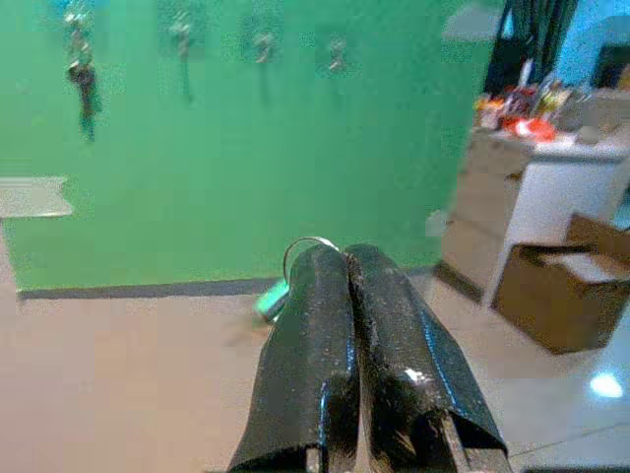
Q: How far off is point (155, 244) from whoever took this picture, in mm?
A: roughly 462 millimetres
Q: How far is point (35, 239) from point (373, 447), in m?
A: roughly 0.472 metres
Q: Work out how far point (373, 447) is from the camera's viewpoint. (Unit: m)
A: roughly 0.064 metres
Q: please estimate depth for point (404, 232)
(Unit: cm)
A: roughly 57.0 centimetres
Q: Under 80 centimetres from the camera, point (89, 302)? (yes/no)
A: yes
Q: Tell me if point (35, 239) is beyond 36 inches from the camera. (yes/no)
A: no
